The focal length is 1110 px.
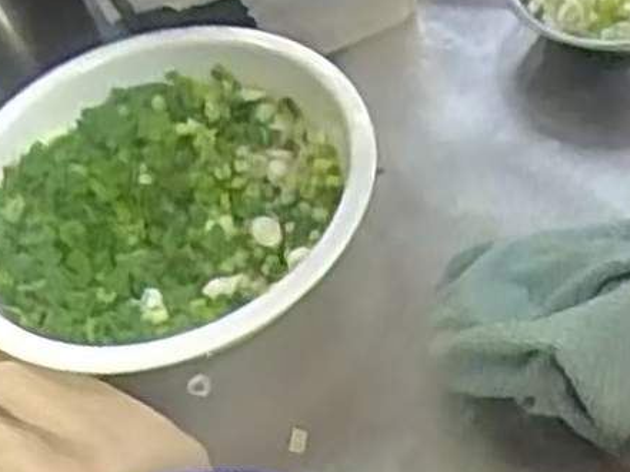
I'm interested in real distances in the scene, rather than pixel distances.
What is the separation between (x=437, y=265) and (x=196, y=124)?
16.7 centimetres

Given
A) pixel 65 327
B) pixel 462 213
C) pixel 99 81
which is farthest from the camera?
pixel 99 81

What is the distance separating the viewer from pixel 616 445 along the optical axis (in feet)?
1.58

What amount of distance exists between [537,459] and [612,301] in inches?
3.41

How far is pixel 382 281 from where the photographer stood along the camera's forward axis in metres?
0.58

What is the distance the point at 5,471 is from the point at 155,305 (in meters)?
0.11

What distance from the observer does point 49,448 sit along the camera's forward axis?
0.51m

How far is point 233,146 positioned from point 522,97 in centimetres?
16.8

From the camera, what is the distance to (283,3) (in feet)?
2.17

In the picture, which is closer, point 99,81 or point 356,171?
point 356,171

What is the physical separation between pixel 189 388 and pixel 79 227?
0.354 ft

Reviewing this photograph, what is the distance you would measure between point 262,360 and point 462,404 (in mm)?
110

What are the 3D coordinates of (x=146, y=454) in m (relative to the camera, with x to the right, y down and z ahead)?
(-0.075, 0.099, 0.507)

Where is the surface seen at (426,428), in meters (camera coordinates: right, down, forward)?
(0.053, 0.092, 0.521)

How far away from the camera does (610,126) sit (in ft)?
2.04

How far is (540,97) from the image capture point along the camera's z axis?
0.64 metres

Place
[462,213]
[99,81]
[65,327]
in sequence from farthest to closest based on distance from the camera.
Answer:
[99,81]
[462,213]
[65,327]

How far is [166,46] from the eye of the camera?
65.9 cm

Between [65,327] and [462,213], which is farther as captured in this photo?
[462,213]

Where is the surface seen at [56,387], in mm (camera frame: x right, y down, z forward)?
(-116, 70, 521)

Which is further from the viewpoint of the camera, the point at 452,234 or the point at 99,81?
the point at 99,81

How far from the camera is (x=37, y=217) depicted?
1.989ft

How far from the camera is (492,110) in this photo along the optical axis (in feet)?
2.11
